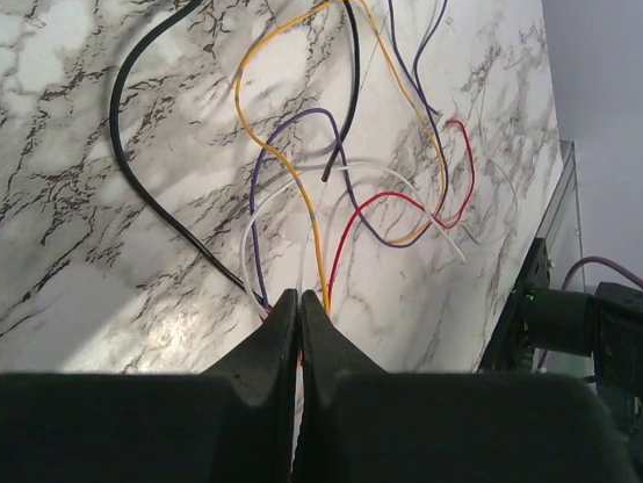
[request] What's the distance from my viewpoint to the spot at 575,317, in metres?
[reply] 0.428
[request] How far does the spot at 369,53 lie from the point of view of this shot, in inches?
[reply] 10.0
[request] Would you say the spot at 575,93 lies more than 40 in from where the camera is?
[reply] no
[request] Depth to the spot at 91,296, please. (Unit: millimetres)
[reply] 140
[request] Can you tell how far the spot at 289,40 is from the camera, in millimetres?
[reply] 204
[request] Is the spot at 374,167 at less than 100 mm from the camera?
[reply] no
